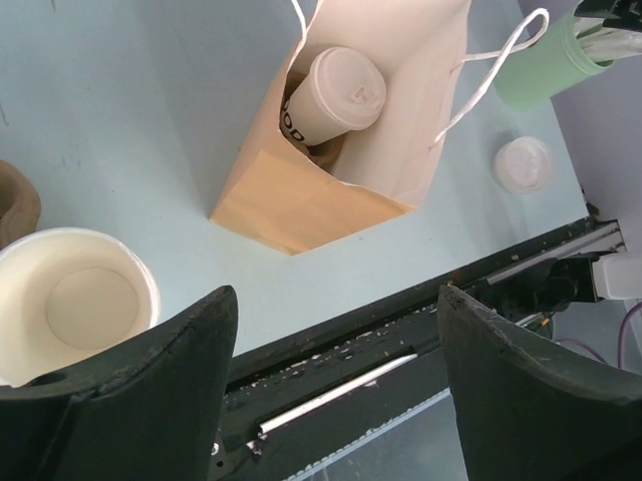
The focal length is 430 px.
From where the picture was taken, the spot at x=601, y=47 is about 0.610 metres away.
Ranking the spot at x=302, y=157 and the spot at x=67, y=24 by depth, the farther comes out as the spot at x=67, y=24.
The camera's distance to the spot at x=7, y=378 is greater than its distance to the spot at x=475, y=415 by 0.121 metres.
